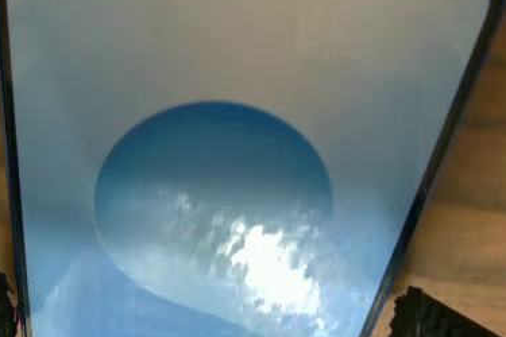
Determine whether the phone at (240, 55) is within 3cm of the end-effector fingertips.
no
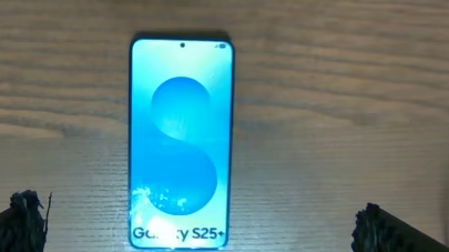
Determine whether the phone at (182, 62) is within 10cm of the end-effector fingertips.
no
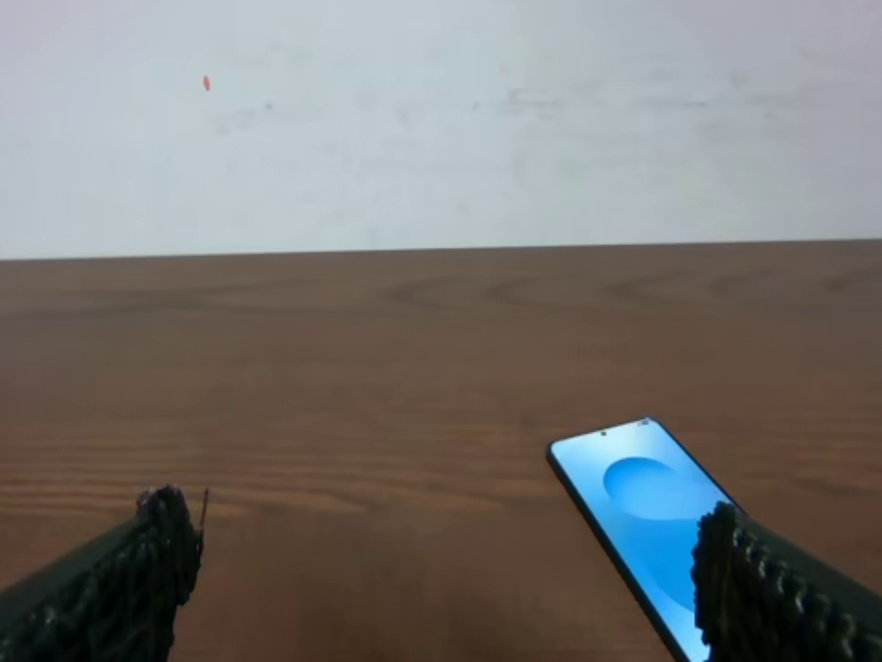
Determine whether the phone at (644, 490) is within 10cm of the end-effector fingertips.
no
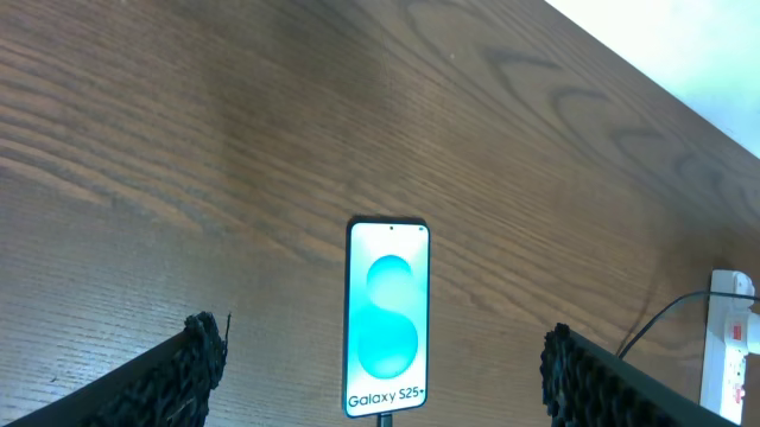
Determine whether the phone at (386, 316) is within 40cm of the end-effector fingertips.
yes
